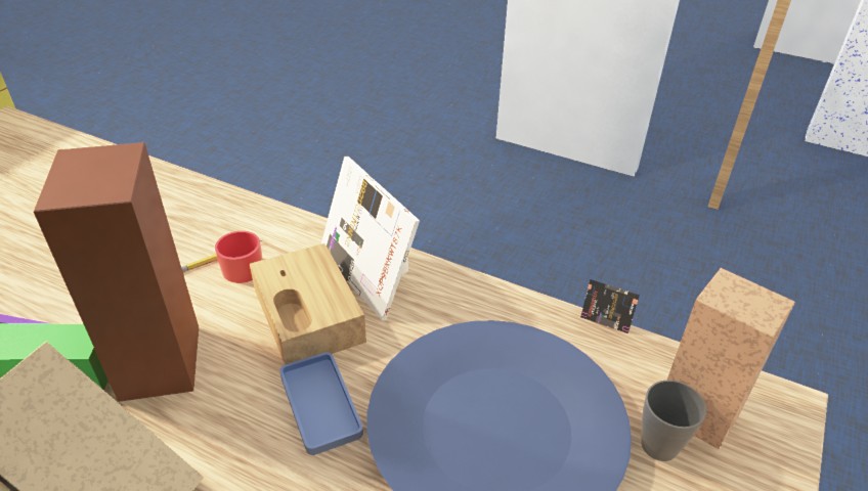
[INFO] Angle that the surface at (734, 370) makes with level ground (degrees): 90
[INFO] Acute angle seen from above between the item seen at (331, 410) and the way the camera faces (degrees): 25
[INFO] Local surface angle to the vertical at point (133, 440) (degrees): 53
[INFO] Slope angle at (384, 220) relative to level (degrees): 70
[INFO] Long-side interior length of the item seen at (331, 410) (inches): 4.1
